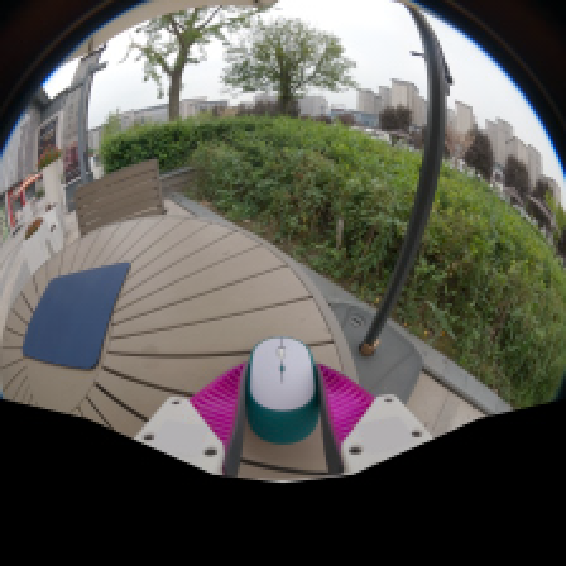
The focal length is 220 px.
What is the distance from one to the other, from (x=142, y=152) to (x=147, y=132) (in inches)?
12.71

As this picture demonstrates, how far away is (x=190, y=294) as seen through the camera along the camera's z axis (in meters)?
0.274

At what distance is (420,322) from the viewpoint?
1114 millimetres

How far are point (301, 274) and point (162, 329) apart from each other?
0.200 m

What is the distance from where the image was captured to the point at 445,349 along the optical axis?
39.37 inches

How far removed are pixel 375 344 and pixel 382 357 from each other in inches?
3.92

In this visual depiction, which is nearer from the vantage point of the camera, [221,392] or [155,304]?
[221,392]

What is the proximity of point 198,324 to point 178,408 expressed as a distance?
0.521 feet

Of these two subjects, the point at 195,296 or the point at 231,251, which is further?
the point at 231,251

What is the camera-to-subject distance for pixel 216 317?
248mm

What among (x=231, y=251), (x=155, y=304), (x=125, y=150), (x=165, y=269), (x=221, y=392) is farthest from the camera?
(x=125, y=150)

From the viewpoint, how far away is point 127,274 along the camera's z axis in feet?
0.963

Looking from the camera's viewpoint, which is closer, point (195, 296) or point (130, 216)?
point (195, 296)

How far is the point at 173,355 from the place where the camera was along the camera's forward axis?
8.02 inches

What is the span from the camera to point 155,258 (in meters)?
0.332

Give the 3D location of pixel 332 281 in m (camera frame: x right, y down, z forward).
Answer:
(0.325, -0.003, 1.447)

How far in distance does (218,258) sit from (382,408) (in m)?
0.308

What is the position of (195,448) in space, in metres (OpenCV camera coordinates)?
(-0.033, 0.063, 0.060)

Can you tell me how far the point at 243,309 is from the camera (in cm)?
25.9

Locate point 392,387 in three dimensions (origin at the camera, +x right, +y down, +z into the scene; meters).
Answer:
(0.462, 0.446, 0.772)

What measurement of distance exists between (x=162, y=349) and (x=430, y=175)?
1.995ft

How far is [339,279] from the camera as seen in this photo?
1441 millimetres

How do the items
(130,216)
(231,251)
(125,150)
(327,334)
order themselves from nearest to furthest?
(327,334)
(231,251)
(130,216)
(125,150)
